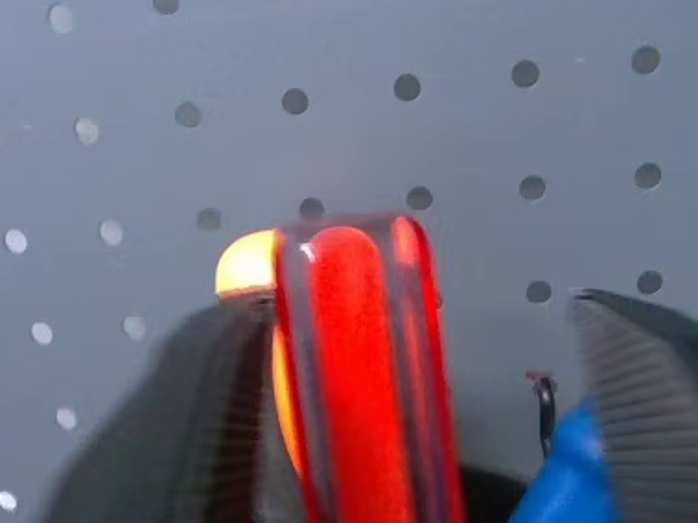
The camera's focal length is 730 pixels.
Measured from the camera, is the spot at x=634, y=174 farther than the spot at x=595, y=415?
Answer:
Yes
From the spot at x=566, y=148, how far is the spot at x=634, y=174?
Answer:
Approx. 0.017 m
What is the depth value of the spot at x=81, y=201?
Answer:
Approx. 0.186 m
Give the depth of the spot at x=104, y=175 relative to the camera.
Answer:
Approx. 0.183 m
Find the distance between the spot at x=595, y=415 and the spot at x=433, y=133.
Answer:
Approx. 0.091 m
